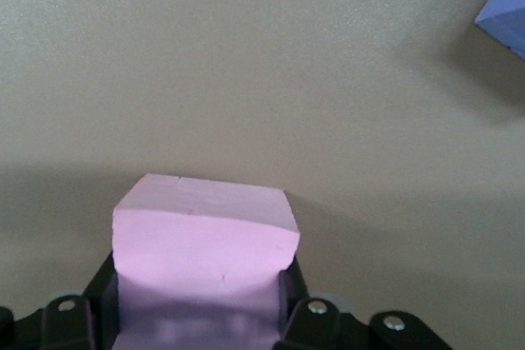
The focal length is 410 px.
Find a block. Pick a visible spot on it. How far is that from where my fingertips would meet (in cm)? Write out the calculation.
Where the fingertips would meet: pixel (203, 282), depth ≈ 16.4 cm
Block: pixel (202, 247), depth ≈ 13.0 cm
Forward = object depth - fingertip depth = 13.0 - 16.4 = -3.4 cm
Right of the fingertips ≈ 0.2 cm
Down from the fingertips ≈ -2.4 cm
Total distance = √(forward² + right² + down²) = √((-3.4)² + 0.2² + (-2.4)²) = 4.2 cm
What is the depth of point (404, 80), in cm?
18.3
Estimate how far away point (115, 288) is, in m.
0.135
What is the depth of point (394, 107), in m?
0.184
